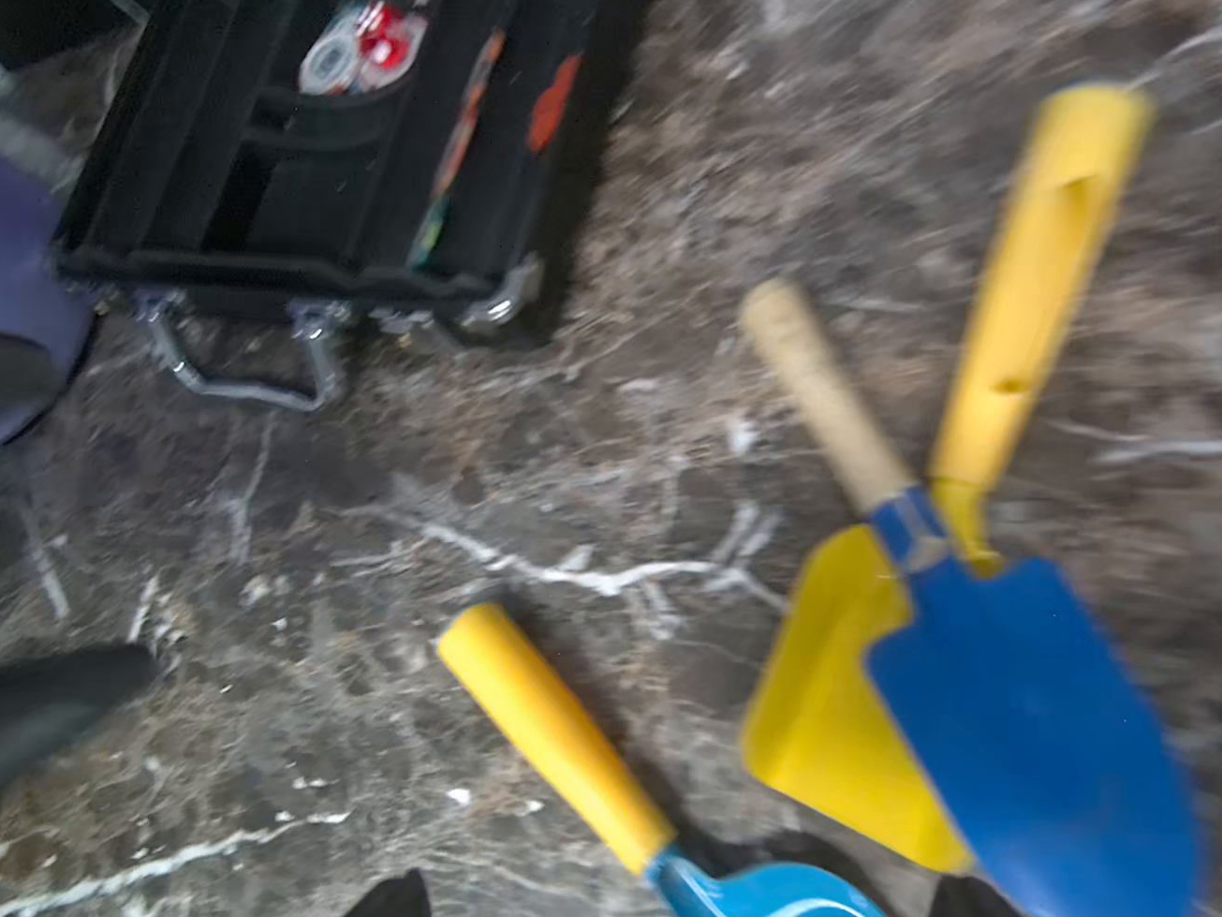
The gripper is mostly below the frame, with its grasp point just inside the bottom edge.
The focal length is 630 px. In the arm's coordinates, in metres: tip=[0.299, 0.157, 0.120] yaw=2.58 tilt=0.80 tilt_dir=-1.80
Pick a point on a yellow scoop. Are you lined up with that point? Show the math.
Yellow scoop: pixel (826, 747)
Spot straight below the gripper: (789, 820)
Error right in the picture ≈ 0.013 m
Error up in the picture ≈ 0.020 m
Picture right, in the arm's axes = (cos(yaw), sin(yaw)) = (cos(2.58), sin(2.58)) = (-0.846, 0.533)
Picture up, in the arm's axes = (-sin(yaw), cos(yaw)) = (-0.533, -0.846)
Move = error right * picture right + error up * picture up = 0.013 * (-0.846, 0.533) + 0.020 * (-0.533, -0.846) = (-0.022, -0.010) m
Goal = tip + move = (0.299, 0.157) + (-0.022, -0.010) = (0.277, 0.147) m
Distance to move = sqrt((-0.022)^2 + (-0.010)^2) = 0.024 m
Lined up (within 0.02 m)? 0.024 >= 0.02, so no
